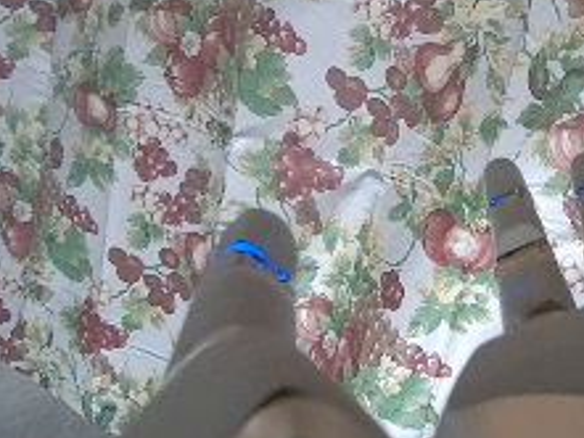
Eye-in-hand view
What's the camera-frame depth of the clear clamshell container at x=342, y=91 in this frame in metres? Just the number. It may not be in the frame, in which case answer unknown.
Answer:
unknown
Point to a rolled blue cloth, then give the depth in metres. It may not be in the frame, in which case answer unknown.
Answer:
unknown
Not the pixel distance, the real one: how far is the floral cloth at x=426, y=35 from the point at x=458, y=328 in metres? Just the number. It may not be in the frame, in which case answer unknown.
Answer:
0.316
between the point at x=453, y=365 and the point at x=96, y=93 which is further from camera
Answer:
point at x=96, y=93
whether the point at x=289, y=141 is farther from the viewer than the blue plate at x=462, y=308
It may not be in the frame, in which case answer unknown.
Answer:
unknown
